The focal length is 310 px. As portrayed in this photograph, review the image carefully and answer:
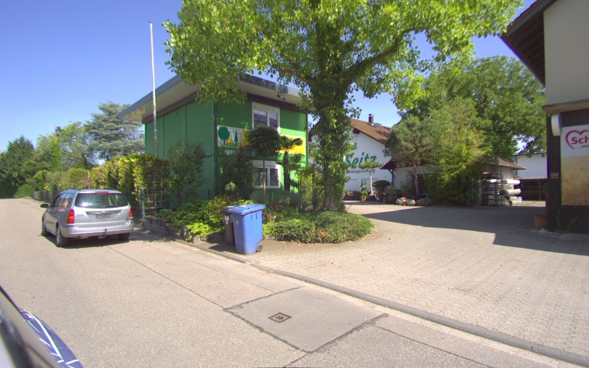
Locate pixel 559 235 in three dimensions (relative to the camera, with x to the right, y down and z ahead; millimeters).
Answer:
(8032, 1507, 9113)

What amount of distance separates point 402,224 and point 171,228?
28.7 ft

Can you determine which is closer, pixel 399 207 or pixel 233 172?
pixel 233 172

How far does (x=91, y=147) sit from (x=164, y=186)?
51.6 m

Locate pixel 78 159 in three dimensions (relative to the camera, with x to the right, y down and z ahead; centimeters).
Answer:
(-4050, -426, 5858)

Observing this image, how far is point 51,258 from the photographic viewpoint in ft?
23.7

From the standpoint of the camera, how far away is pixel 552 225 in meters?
9.88

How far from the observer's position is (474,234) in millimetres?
9674

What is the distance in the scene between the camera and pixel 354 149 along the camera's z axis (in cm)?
972

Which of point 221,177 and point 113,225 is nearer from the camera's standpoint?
point 113,225

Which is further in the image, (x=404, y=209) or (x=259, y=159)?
(x=404, y=209)

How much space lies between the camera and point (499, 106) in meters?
26.7

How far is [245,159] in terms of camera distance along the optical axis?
13722mm

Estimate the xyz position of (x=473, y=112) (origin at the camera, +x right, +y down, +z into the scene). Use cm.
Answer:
(1416, -532, 2360)

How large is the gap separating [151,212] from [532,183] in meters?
48.6

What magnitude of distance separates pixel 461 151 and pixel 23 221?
1009 inches

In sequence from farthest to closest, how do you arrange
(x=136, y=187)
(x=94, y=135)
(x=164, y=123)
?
(x=94, y=135) > (x=164, y=123) > (x=136, y=187)

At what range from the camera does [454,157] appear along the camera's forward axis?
18202mm

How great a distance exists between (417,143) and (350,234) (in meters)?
13.2

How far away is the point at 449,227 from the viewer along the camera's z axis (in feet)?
38.5

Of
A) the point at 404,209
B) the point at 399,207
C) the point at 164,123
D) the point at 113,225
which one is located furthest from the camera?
the point at 399,207

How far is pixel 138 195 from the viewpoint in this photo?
464 inches

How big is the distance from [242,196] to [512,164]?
25444 millimetres
